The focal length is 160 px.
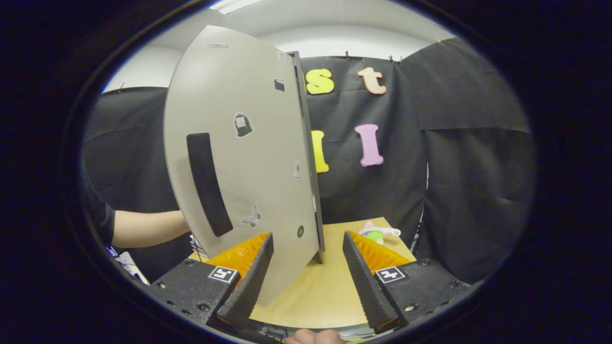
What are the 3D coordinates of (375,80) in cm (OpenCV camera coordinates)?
(46.3, -72.6, 75.9)

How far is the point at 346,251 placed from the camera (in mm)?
126

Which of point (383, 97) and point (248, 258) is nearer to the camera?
point (248, 258)

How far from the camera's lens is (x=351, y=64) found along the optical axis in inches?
30.24

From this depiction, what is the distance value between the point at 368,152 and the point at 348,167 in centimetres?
16.2

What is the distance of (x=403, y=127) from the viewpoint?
30.90 inches

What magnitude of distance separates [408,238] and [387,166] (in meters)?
0.685

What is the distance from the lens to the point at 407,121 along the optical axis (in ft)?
2.537

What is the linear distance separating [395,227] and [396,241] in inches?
17.29

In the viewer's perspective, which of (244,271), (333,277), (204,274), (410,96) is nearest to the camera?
(204,274)

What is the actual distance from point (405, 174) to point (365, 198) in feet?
1.049

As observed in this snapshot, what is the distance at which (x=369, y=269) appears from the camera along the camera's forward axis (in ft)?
0.253

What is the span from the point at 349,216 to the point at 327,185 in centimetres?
27.4

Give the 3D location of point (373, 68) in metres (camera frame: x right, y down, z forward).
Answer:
(0.471, -0.856, 0.739)

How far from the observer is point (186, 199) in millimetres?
120

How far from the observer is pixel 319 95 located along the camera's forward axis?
0.862 meters

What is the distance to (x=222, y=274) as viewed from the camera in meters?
0.063

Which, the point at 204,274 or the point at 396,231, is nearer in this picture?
the point at 204,274

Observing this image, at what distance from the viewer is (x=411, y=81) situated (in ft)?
2.217

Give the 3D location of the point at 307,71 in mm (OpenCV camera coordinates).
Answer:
(5, -841, 848)

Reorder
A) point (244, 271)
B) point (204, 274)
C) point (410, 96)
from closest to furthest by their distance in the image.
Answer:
1. point (204, 274)
2. point (244, 271)
3. point (410, 96)

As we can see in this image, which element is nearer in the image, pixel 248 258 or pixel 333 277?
pixel 248 258

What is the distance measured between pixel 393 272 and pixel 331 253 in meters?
0.598
